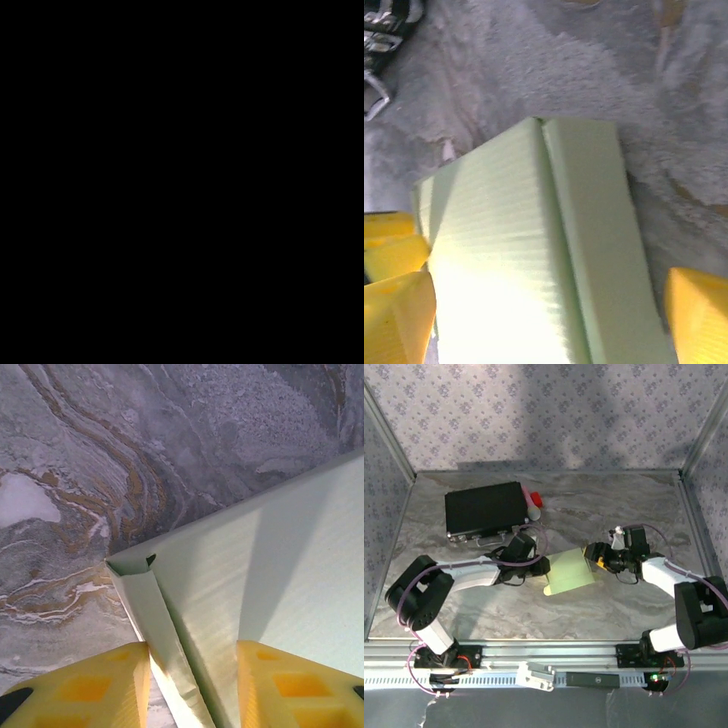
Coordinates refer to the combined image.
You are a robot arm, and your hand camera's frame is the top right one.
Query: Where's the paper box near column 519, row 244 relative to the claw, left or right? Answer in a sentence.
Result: To center on the paper box near column 519, row 244, the arm must translate left.
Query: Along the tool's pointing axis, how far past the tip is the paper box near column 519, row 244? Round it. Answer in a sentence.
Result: The forward distance from the fingertips along the approach axis to the paper box near column 519, row 244 is 3 cm.
